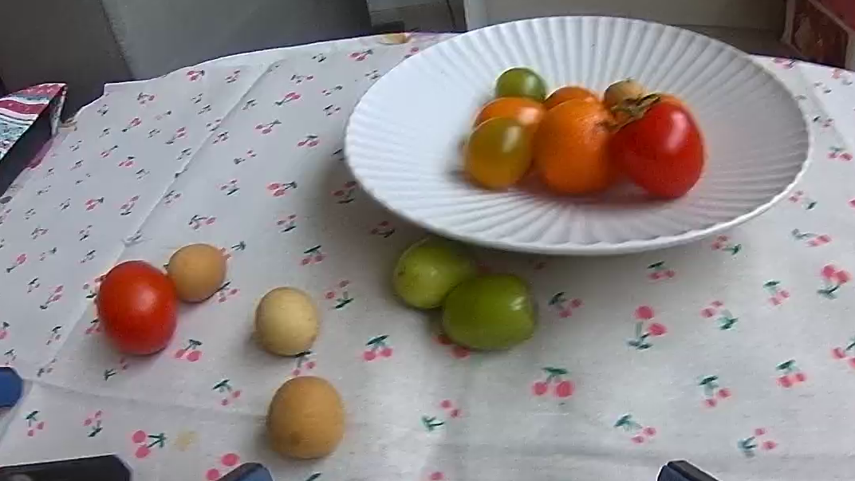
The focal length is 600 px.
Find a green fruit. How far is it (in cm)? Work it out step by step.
Position in the image: (490, 311)
Edge pixels: (442, 314), (535, 310)
Apparent size = √((535 - 442)² + (314 - 310)²) = 93 px
Real size ≈ 3.3 cm
Depth = focal length · real size / apparent size = 600 · 3.3 / 93 = 21.3 cm
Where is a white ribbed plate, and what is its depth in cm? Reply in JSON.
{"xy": [410, 124], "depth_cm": 27.4}
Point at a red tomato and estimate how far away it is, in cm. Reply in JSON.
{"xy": [135, 293], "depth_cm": 21.5}
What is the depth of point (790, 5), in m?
1.018
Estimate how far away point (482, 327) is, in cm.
20.4
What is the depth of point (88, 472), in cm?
16.7
